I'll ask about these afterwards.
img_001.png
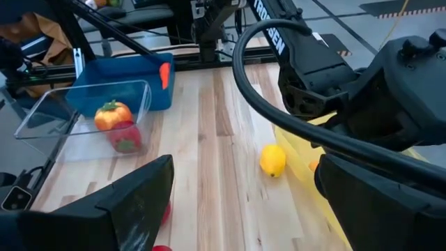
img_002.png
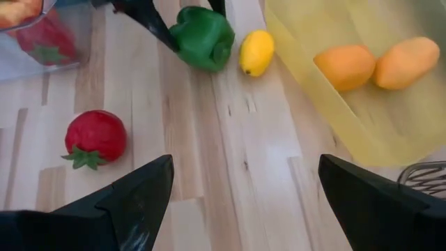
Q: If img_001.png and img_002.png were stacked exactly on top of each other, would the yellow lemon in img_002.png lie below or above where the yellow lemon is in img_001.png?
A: above
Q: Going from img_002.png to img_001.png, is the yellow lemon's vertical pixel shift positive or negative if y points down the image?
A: positive
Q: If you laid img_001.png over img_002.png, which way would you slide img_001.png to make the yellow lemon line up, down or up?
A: up
